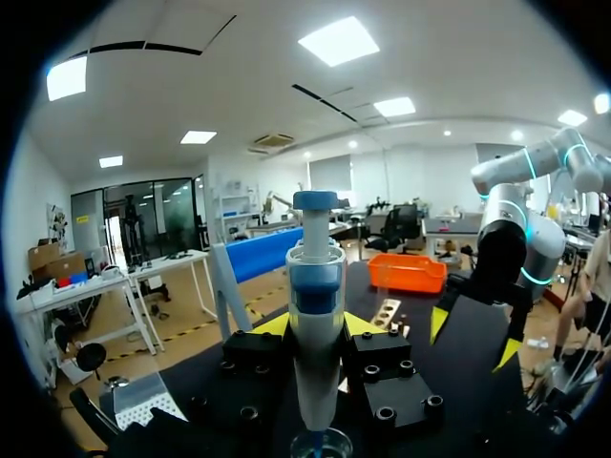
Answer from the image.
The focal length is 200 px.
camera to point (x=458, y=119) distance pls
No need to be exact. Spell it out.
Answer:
two hundred fifty-six centimetres
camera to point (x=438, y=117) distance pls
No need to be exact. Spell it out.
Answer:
two hundred seventy-nine centimetres
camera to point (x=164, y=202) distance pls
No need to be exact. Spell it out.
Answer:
four hundred forty-one centimetres
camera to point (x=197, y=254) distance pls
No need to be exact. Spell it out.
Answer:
one hundred sixty-eight centimetres
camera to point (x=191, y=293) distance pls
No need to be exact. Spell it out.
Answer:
two hundred fifty-one centimetres
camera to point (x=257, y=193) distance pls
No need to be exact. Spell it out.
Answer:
five hundred twenty-eight centimetres
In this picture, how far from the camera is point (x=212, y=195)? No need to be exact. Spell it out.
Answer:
four hundred thirty-nine centimetres
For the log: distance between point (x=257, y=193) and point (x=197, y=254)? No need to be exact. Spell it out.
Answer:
three hundred eighty-eight centimetres
